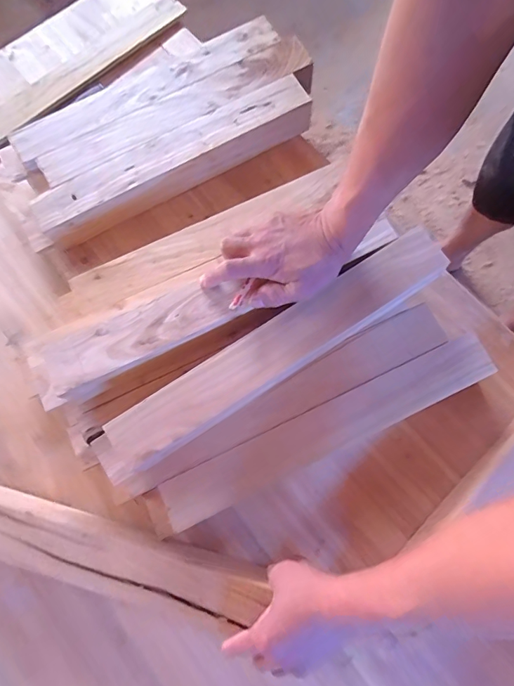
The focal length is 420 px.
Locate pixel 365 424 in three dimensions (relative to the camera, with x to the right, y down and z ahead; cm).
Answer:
(13.1, 9.8, 49.7)

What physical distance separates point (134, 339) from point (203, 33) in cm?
153.0

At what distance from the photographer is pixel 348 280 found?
0.49 metres

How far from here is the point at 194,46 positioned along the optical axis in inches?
26.31

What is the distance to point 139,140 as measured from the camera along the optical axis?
623 millimetres

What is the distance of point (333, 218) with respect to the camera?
0.43 m

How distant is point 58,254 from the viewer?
2.080ft

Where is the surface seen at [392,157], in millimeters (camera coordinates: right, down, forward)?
(118, -161, 367)

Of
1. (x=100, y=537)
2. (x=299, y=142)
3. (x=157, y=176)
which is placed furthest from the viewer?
(x=299, y=142)

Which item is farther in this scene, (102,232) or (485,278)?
(485,278)

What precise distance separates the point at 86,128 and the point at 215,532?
1.970ft

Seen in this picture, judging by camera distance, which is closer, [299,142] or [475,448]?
[475,448]

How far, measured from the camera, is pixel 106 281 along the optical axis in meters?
0.56

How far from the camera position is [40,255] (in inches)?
24.54

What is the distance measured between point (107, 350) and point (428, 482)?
43.4cm

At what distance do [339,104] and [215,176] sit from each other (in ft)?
2.99

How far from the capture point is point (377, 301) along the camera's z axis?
48.1 centimetres

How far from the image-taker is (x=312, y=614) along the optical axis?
373mm

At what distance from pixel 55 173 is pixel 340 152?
1008 millimetres

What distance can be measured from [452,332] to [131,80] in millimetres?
604

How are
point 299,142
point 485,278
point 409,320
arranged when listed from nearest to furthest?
point 409,320 < point 299,142 < point 485,278

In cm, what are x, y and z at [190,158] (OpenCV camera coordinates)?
(-9.5, -26.6, 61.6)

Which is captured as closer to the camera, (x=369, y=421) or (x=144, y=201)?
(x=369, y=421)
